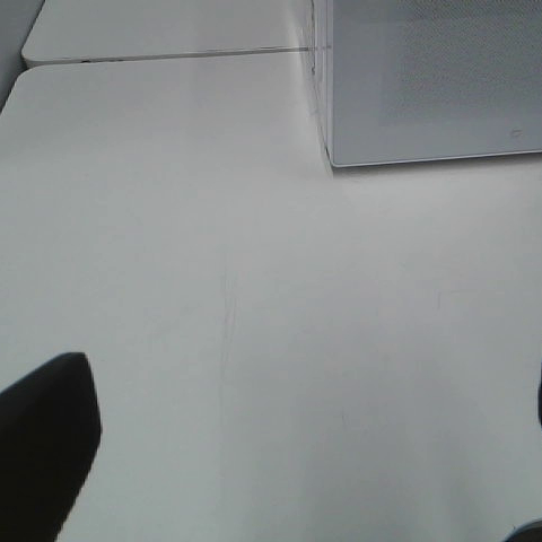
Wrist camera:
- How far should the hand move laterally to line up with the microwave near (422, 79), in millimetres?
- 91 mm to the right to line up with the microwave near (422, 79).
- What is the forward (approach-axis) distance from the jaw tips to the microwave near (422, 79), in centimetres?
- Around 39 cm to go.
